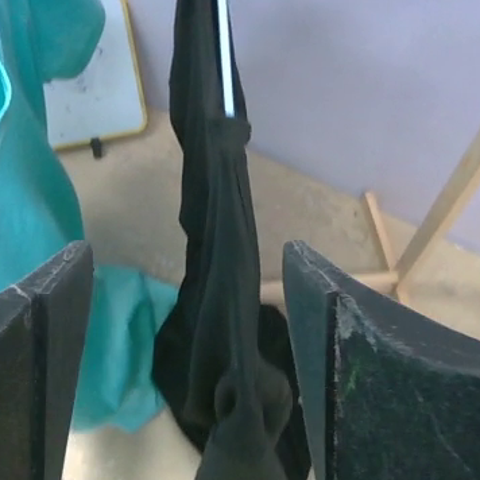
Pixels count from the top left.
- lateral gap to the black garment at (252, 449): Right by 3 cm.
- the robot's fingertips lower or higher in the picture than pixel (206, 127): Lower.
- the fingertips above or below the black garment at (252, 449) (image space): Above.
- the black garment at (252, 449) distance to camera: 24 cm.
